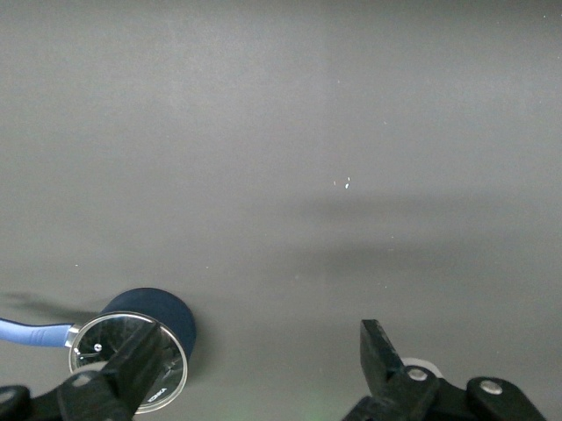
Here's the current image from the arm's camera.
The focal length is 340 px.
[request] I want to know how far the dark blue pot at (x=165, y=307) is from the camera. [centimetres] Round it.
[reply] 52 cm
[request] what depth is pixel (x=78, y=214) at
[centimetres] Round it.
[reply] 52 cm
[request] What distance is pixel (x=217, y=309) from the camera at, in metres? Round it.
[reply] 0.57 m
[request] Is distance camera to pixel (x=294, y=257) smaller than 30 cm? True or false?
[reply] false
